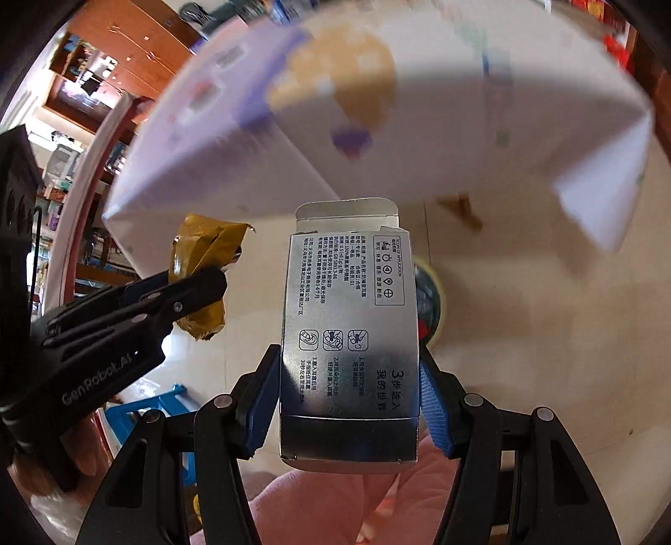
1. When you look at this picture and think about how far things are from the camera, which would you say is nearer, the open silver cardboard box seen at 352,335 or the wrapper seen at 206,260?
open silver cardboard box
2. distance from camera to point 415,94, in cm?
13
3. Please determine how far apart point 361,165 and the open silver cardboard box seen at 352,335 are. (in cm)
17
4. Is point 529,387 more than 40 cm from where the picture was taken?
yep
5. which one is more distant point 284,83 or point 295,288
point 284,83
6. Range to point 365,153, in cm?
20
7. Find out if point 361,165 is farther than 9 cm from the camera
yep
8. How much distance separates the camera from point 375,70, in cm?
13
